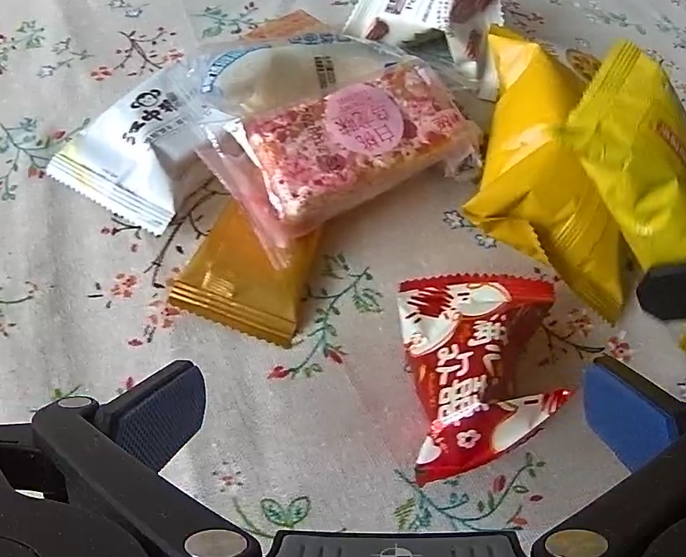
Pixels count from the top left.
Give me the depth of the red packet at (468,365). Answer in inches. No need to be exact. Answer in JSON. -> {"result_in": 6}
does the spot at (184,375) sit closer to the lens than the spot at (618,325) does
Answer in JSON. -> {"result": true}
Camera distance of the spot at (580,481)? Answer in inches. No need to be exact. Answer in JSON. -> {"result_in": 7}
Given 25 in, is the spot at (81,69) nearer the camera than that? Answer in JSON. -> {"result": true}
Estimate depth: the spot at (189,103). Answer in inches. No need to be exact. Answer in JSON. -> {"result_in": 8}
Estimate how far the spot at (81,69) lies from the red packet at (468,365) in the physical scene. Answer in inches. No need to be exact. Answer in JSON. -> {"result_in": 9}
Is the spot at (649,518) less than 5 in away from where the picture was taken? Answer in JSON. -> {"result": true}
